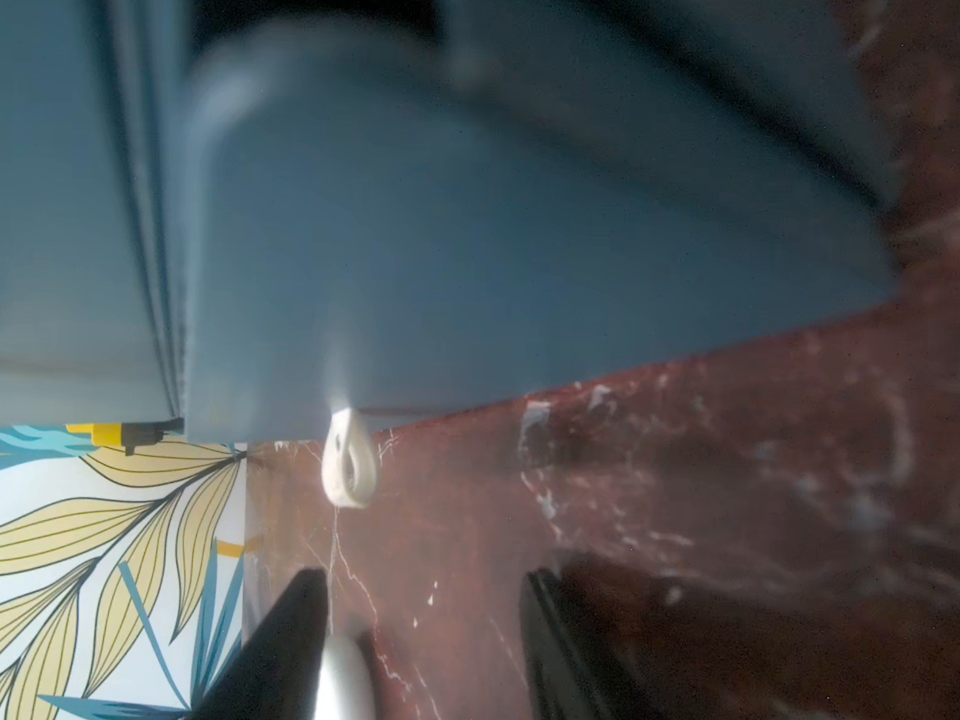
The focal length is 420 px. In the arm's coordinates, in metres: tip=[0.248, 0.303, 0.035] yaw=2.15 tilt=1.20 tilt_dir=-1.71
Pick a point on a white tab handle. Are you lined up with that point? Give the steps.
White tab handle: at (348, 465)
Going straight down, the gripper lands at: (512, 574)
Offset right in the picture ≈ -0.005 m
Offset up in the picture ≈ 0.026 m
Picture right, in the arm's axes = (cos(yaw), sin(yaw)) = (cos(2.15), sin(2.15)) = (-0.547, 0.837)
Picture up, in the arm's axes = (-sin(yaw), cos(yaw)) = (-0.837, -0.547)
Move = offset right × picture right + offset up × picture up = -0.005 × (-0.547, 0.837) + 0.026 × (-0.837, -0.547) = (-0.019, -0.018) m
New position = tip + move = (0.248, 0.303) + (-0.019, -0.018) = (0.229, 0.285) m
Distance to move = √((-0.019)² + (-0.018)²) = 0.026 m
Lined up (within 0.02 m)? 0.026 ≥ 0.02, so no
